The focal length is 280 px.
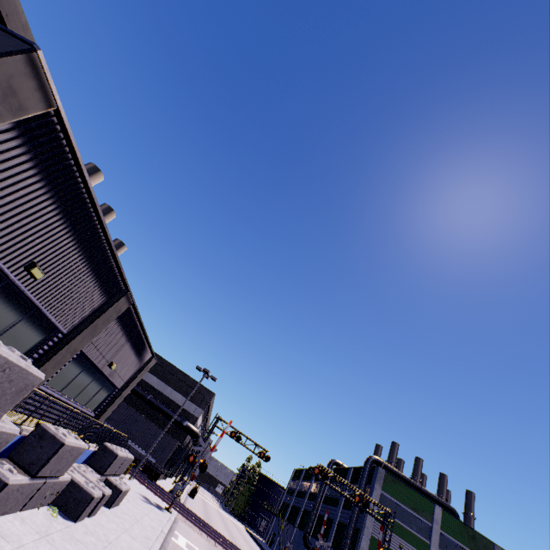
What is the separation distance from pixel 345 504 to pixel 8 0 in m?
54.8

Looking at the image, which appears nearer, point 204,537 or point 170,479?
point 204,537

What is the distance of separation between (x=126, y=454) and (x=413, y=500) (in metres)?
38.0

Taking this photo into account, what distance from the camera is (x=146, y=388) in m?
35.8

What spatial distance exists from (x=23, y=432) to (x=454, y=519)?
4826 centimetres

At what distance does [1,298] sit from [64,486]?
7.03 m

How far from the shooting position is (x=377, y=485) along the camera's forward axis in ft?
115

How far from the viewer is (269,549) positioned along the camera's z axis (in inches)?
2016

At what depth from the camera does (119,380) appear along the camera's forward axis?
15156 millimetres

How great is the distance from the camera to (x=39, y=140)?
5.71m

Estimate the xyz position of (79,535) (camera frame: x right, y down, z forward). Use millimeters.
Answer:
(-6065, 8091, 8531)

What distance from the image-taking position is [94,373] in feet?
42.0

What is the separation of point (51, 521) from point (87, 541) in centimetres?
130

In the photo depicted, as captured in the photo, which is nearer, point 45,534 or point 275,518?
point 45,534

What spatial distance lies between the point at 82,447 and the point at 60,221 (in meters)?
7.27

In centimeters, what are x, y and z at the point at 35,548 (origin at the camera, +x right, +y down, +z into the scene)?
(-573, 655, 658)

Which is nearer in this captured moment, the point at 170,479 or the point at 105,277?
the point at 105,277

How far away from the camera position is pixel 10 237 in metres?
6.22

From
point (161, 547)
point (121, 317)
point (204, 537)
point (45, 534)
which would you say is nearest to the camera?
point (45, 534)

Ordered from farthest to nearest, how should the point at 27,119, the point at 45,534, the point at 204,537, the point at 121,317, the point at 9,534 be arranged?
the point at 204,537 → the point at 121,317 → the point at 45,534 → the point at 9,534 → the point at 27,119

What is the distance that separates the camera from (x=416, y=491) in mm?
35719

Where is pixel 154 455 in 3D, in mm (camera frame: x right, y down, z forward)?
(-12417, 18604, 28281)

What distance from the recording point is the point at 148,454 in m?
22.9
